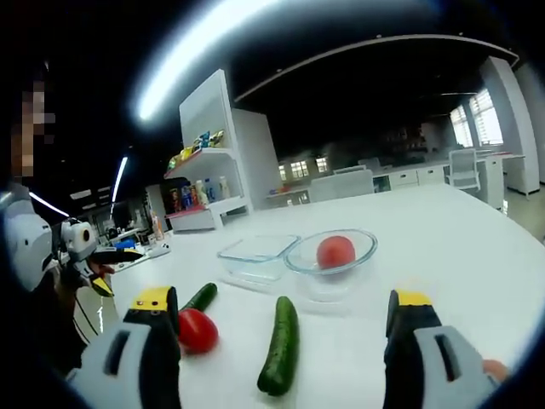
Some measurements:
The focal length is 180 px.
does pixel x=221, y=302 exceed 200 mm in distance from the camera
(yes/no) yes
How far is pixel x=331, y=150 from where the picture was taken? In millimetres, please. about 3723 mm
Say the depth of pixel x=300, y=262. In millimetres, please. about 358 mm
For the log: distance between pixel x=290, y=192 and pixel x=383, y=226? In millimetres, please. about 2508 mm
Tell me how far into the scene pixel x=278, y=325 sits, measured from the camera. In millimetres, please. about 186 mm
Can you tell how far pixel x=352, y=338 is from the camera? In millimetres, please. about 160 mm
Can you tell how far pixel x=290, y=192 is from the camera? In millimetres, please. about 2964 mm
